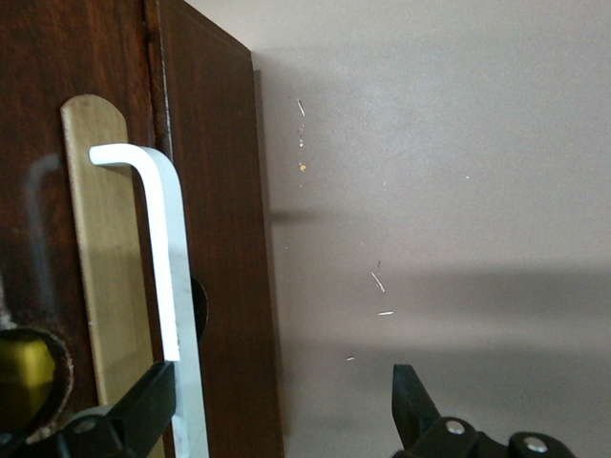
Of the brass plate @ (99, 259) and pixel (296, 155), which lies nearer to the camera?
The brass plate @ (99, 259)

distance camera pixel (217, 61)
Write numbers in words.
Two hundred twenty-nine millimetres

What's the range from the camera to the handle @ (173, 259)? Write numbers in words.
One hundred forty-one millimetres

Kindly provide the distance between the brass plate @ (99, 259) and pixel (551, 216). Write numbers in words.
Two hundred fifty-two millimetres

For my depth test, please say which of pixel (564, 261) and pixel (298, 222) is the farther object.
Pixel (298, 222)

